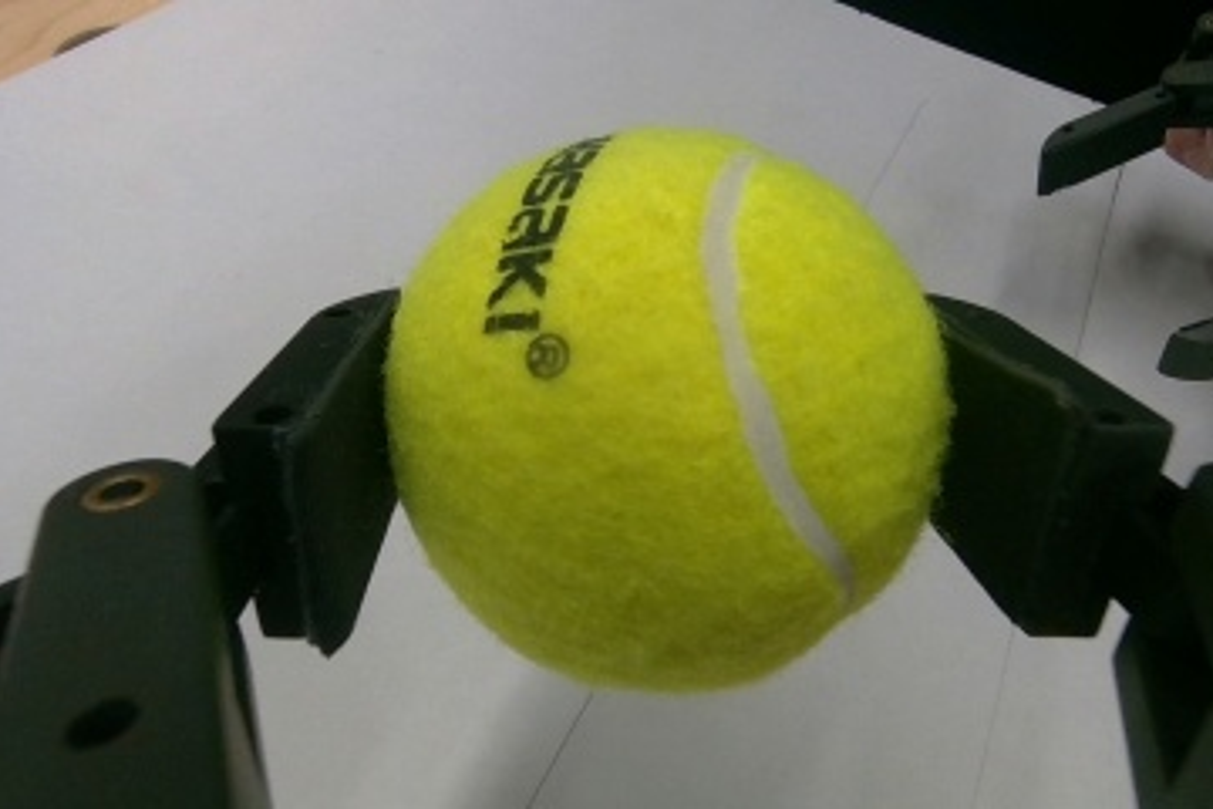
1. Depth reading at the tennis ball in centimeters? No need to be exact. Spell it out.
seven centimetres
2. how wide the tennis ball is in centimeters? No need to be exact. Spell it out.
six centimetres
